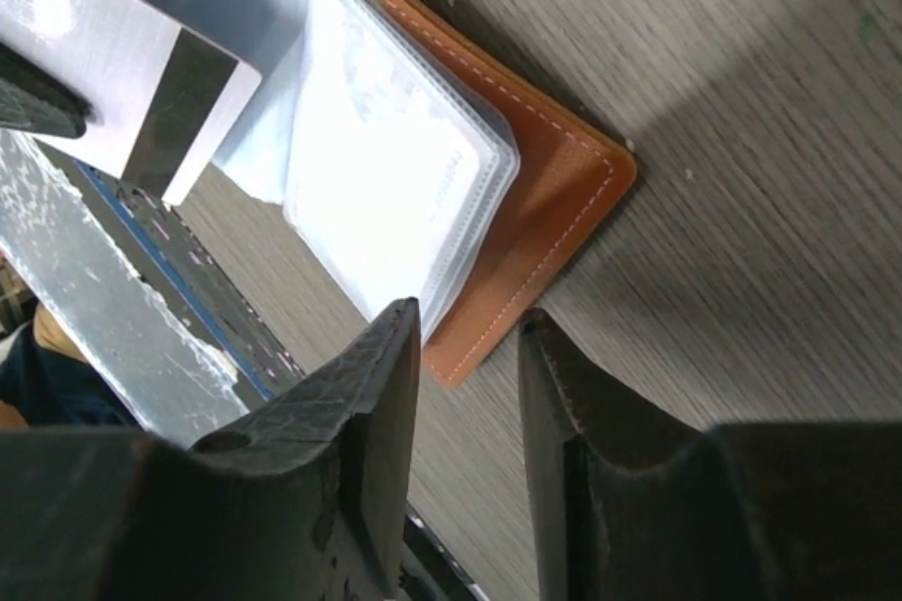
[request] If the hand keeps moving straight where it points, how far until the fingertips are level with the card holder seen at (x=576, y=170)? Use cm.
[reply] approximately 0.6cm
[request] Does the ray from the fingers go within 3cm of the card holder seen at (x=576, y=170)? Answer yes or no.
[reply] no
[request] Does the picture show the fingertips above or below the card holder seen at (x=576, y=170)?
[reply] below
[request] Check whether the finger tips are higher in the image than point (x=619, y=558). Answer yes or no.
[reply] yes
